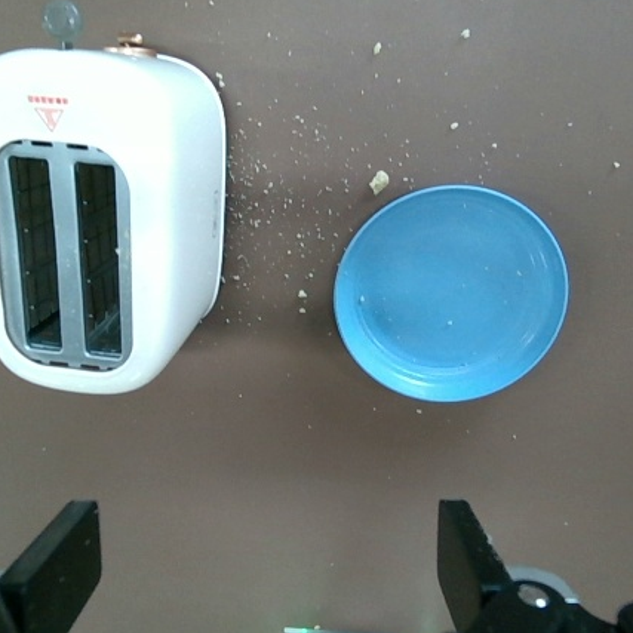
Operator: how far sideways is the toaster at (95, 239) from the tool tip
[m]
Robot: 0.131 m to the left.
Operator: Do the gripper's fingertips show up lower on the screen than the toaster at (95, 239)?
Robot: Yes.
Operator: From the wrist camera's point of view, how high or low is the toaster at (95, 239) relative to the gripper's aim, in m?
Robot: 0.080 m up.
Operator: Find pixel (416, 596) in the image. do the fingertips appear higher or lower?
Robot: Higher.
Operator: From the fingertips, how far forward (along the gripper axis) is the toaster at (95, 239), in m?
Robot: 0.225 m.
